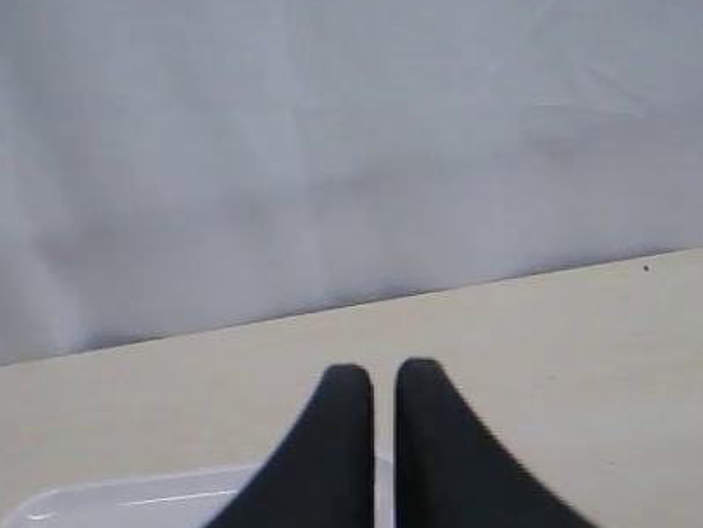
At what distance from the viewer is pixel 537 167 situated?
26.68 inches

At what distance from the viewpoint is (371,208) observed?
0.707 m

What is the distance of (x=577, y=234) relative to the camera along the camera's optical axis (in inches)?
27.56

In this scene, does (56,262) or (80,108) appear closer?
(80,108)

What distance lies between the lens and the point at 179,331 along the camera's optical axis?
77.5 cm

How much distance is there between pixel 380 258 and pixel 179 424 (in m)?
0.216

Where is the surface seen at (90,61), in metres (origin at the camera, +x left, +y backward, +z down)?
(0.207, -0.673, -0.161)

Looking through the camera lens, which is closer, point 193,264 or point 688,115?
point 688,115

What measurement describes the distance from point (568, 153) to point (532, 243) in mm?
82

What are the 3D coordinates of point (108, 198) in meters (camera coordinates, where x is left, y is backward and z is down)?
(0.207, -0.724, -0.056)

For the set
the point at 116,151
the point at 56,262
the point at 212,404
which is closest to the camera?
the point at 212,404

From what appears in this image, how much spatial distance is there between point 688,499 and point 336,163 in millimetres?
369

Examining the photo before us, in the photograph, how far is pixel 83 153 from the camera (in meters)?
0.708

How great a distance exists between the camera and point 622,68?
25.08 inches

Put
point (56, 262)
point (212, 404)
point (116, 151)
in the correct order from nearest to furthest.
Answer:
point (212, 404), point (116, 151), point (56, 262)

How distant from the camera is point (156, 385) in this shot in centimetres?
69.7

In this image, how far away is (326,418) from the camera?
0.321 ft

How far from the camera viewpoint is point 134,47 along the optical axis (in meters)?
0.665

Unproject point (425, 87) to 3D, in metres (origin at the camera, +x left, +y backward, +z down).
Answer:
(-0.057, -0.658, -0.137)

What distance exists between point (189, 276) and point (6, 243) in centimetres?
16.3

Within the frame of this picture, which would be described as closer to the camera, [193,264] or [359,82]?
[359,82]

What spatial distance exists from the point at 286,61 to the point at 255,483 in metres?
0.603

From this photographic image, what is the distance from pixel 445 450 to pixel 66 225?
0.700 meters
